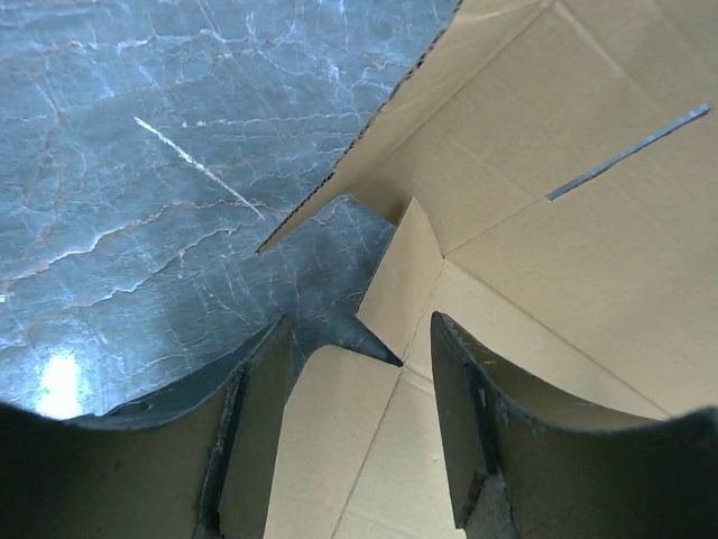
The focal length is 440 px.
Depth of point (201, 142) from the viewer? A rough figure will do. Spell it out.

Twenty centimetres

Point (362, 496) is how far from the camera? A rough figure will do. Spell it out.

Twenty centimetres

Find the distance between point (466, 46) and the camera. A rough figure will do. Spell it out.

Twelve centimetres

Estimate depth: point (257, 183). A rough figure will do. Spell it out.

Twenty centimetres

